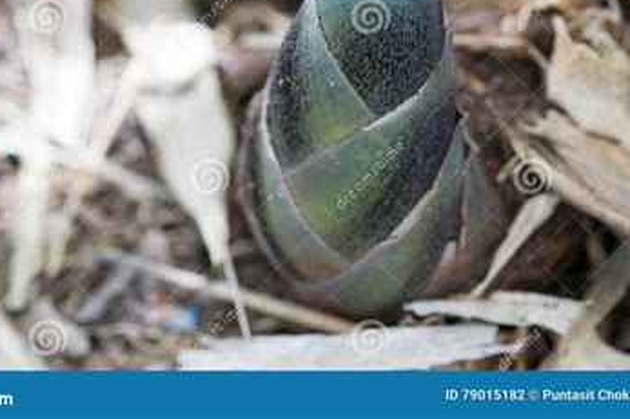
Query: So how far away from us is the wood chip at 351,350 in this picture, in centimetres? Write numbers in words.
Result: Fifty centimetres.
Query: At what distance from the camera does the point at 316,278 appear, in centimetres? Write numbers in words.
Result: Forty-eight centimetres.
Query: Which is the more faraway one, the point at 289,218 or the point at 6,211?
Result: The point at 6,211.
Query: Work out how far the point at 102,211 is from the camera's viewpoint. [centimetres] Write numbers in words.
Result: Fifty-three centimetres.
